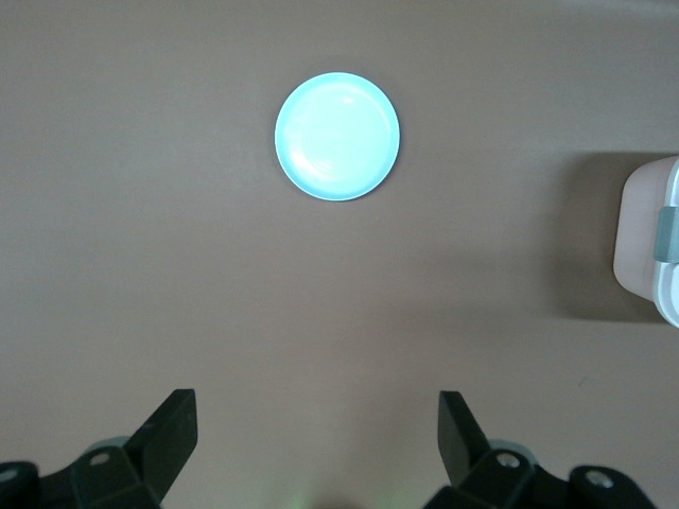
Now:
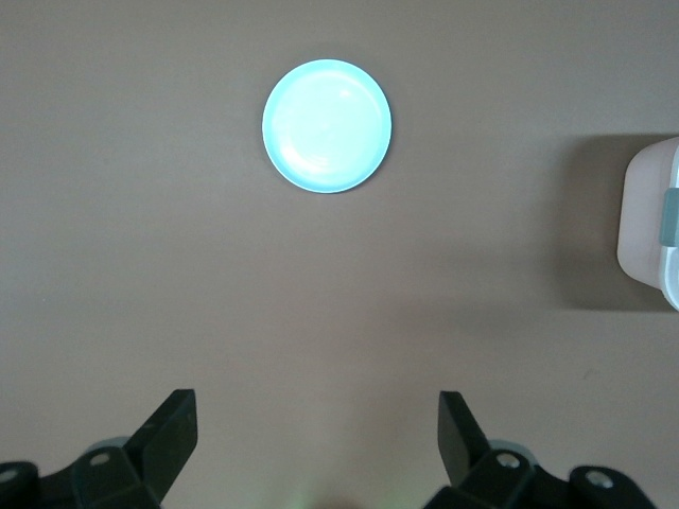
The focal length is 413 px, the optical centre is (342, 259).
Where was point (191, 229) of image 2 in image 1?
[202, 232]
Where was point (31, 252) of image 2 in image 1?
[45, 251]
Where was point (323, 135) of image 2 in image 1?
[333, 144]
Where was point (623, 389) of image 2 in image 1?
[616, 397]
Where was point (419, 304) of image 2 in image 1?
[422, 310]
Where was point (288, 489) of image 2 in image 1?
[289, 487]
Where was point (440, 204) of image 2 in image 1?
[445, 214]
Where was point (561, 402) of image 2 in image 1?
[557, 408]
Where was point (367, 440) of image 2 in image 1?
[368, 441]
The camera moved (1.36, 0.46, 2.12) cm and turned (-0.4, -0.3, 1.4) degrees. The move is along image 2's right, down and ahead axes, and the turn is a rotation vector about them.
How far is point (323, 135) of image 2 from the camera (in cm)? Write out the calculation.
Same point in image 1: (333, 144)
Lens distortion: small
Without the rotation = (333, 144) rotated by (0.4, 0.3, -1.4) degrees = (332, 141)
Disparity in x = 332 - 323 = 9 px, too small to triangulate
Estimated depth ~ 60.1 cm
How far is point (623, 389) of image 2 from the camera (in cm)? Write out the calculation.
Same point in image 1: (616, 397)
Lens distortion: small
Without the rotation = (616, 397) rotated by (0.4, 0.3, -1.4) degrees = (622, 388)
Disparity in x = 622 - 623 = -1 px, too small to triangulate
Estimated depth ~ 63.8 cm
